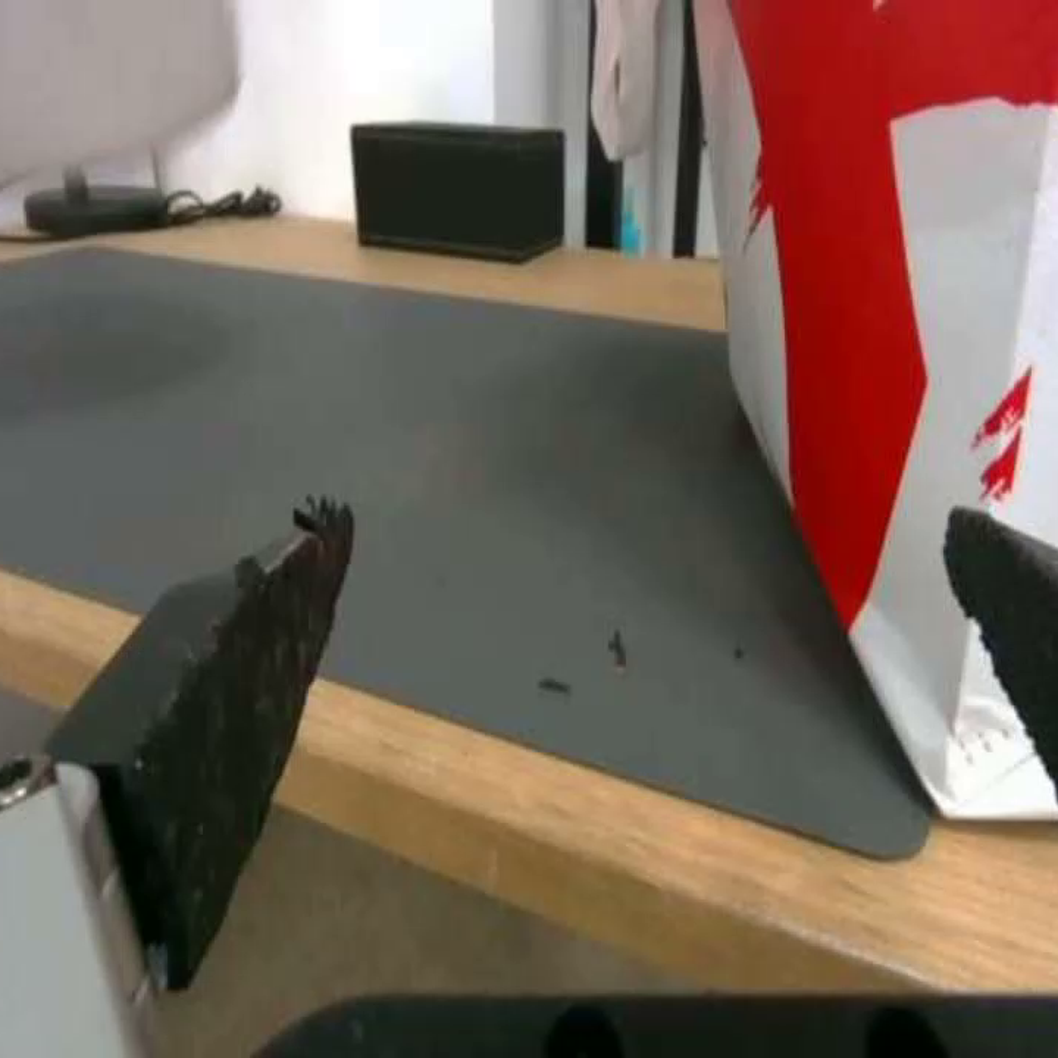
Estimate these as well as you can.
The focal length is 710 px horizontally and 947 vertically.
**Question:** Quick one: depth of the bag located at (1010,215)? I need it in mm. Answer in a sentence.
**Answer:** Measured from the camera, the bag located at (1010,215) is 154 millimetres away.

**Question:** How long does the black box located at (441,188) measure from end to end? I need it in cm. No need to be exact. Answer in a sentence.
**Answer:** The longest measurement of the black box located at (441,188) is around 23 centimetres.

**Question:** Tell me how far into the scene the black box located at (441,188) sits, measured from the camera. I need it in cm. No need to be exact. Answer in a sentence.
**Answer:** The black box located at (441,188) has a depth from the camera of 74 centimetres.

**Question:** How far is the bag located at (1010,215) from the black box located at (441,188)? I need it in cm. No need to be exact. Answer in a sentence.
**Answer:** Taking depth into account, the bag located at (1010,215) and the black box located at (441,188) are 67 centimetres apart.

